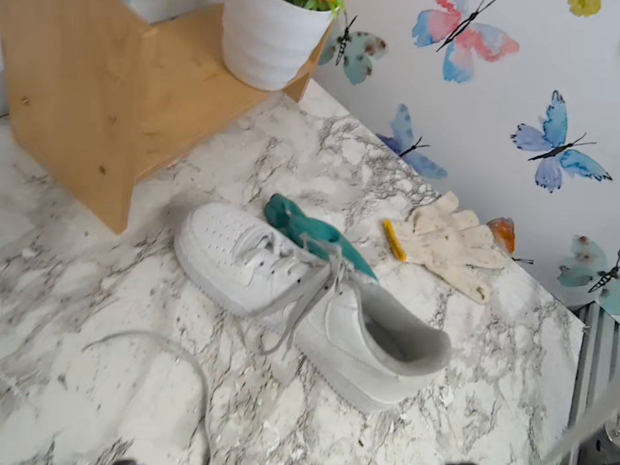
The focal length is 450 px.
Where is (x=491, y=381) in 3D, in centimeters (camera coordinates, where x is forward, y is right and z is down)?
(56.4, 22.4, 17.3)

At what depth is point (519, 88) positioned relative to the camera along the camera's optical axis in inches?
26.32

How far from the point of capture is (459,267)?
0.647 m

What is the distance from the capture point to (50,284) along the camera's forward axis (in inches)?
15.52

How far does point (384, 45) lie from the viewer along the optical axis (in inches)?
29.40

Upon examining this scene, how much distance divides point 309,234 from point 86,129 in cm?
23.7

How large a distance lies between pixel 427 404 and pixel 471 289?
193mm

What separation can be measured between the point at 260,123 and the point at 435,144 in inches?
12.45

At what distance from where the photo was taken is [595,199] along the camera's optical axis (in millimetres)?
681

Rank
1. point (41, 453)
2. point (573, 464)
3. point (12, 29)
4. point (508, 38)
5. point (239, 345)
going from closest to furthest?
point (41, 453)
point (12, 29)
point (239, 345)
point (573, 464)
point (508, 38)

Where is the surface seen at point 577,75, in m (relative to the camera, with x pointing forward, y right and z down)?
(0.622, 0.364, -0.200)

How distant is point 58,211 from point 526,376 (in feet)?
1.927

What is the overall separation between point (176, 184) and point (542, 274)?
0.625m

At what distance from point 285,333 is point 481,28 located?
1.689 feet

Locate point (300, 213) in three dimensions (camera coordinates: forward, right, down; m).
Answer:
(0.516, -0.011, -0.020)

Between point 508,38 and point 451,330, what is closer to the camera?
point 451,330

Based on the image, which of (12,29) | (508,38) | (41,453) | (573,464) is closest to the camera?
(41,453)

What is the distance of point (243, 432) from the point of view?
1.312ft

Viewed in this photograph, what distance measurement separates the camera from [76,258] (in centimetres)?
41.7

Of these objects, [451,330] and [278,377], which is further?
[451,330]

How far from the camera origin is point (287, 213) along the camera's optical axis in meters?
0.520

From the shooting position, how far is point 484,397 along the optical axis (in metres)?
0.544

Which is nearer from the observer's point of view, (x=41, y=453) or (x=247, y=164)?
(x=41, y=453)
